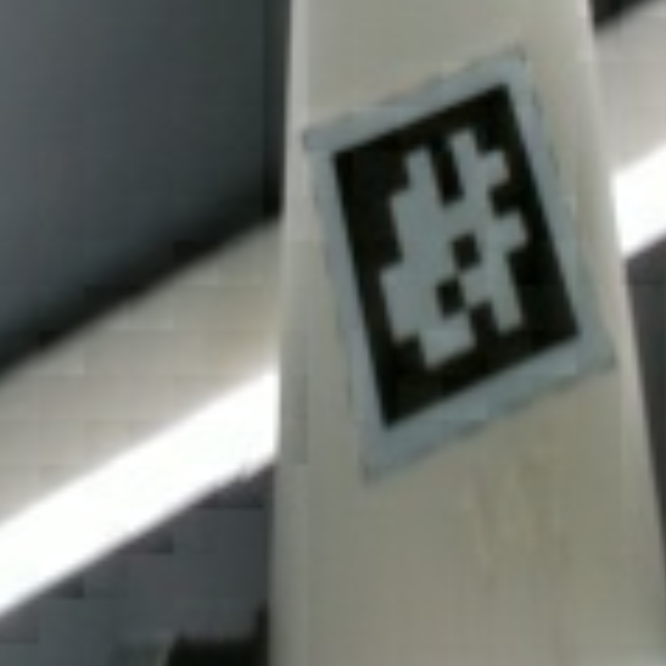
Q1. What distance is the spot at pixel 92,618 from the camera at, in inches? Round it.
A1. 14

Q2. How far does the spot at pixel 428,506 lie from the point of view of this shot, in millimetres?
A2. 77

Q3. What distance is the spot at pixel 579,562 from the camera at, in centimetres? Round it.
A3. 7

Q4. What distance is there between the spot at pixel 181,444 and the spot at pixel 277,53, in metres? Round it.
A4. 0.07

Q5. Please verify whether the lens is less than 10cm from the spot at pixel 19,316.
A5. no

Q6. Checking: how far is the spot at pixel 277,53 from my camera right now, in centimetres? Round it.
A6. 24

